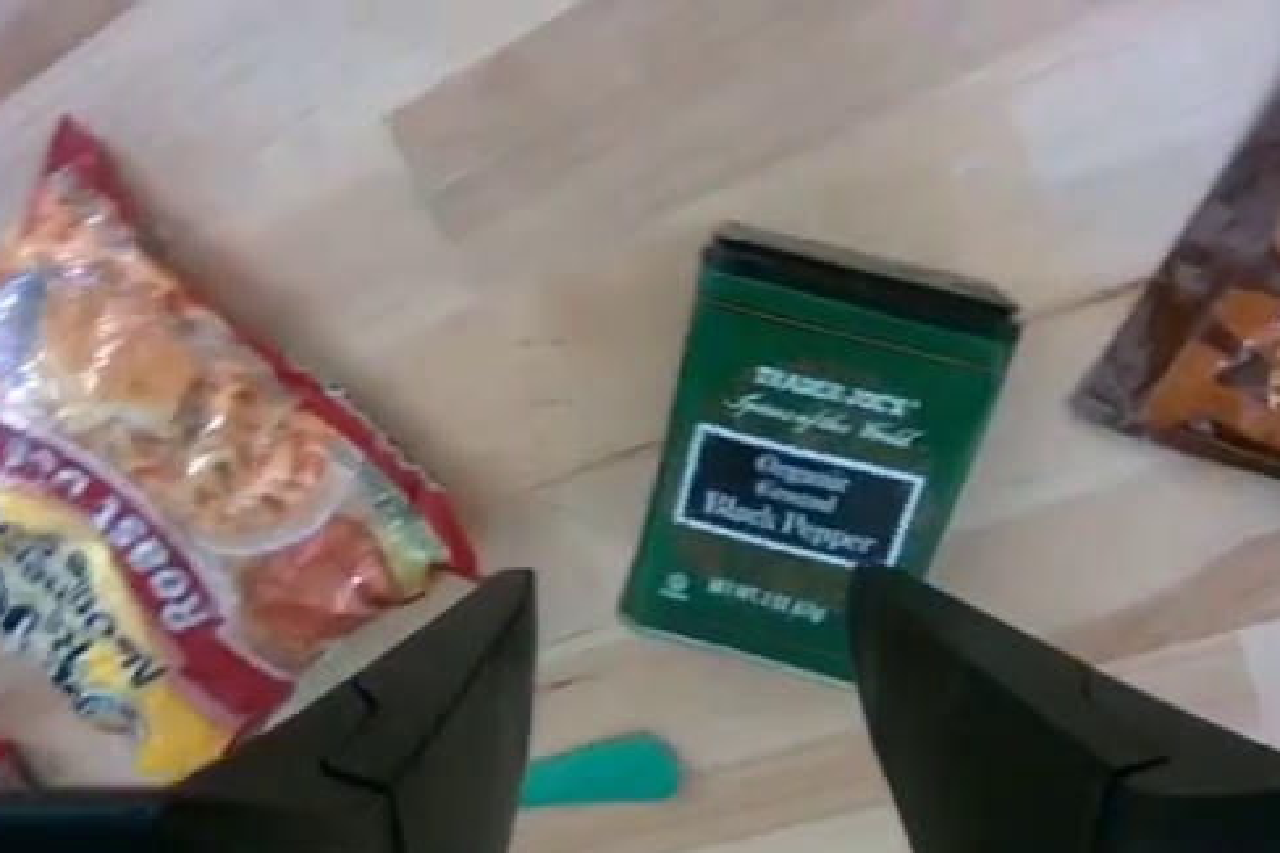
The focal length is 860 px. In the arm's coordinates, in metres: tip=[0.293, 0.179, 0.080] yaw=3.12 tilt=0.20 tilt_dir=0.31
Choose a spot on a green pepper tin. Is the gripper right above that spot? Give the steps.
Green pepper tin: pixel (822, 460)
Where the gripper would land: (744, 442)
Error right in the image ≈ 0.015 m
Error up in the image ≈ -0.002 m
Image right, in the arm's axes = (cos(yaw), sin(yaw)) = (cos(3.12), sin(3.12)) = (-1.000, 0.022)
Image up, in the arm's axes = (-sin(yaw), cos(yaw)) = (-0.022, -1.000)
Move = error right × image right + error up × image up = 0.015 × (-1.000, 0.022) + (-0.002) × (-0.022, -1.000) = (-0.015, 0.002) m
Target = tip + move = (0.293, 0.179) + (-0.015, 0.002) = (0.278, 0.181) m
Length of the move = √((-0.015)² + 0.002²) = 0.015 m
Lined up (within 0.02 m)? 0.015 < 0.02, so yes
